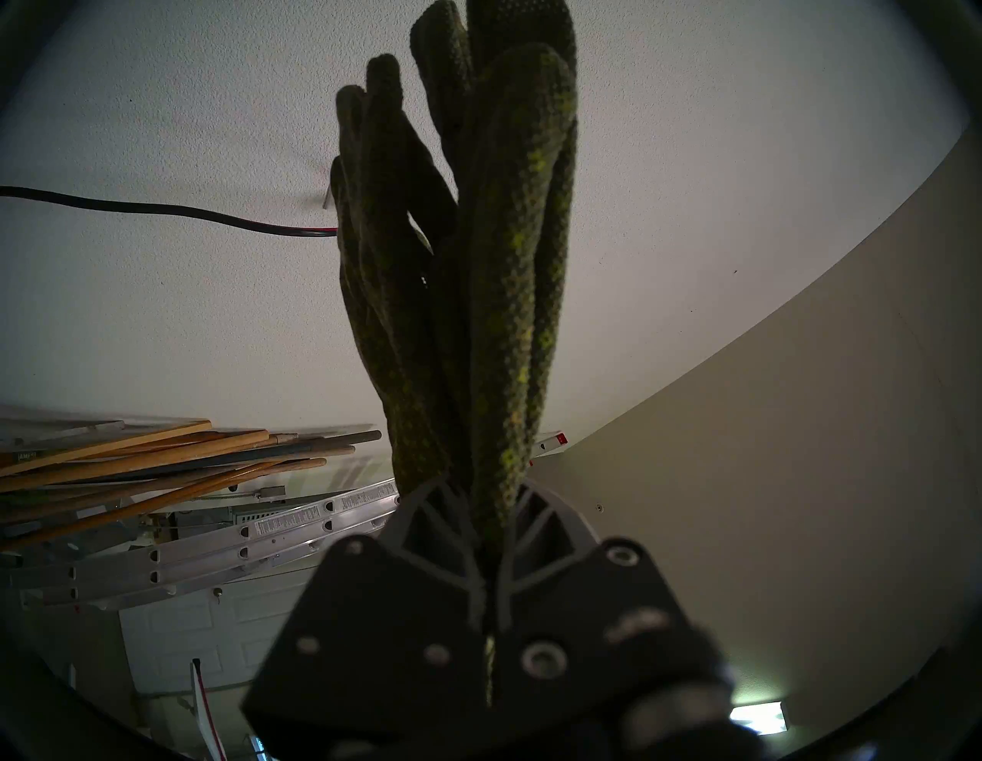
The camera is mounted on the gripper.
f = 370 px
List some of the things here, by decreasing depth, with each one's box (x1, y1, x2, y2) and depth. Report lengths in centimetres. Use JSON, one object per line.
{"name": "white door", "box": [119, 568, 315, 695], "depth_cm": 226.3}
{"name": "wooden tool handle", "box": [0, 458, 326, 552], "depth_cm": 100.7}

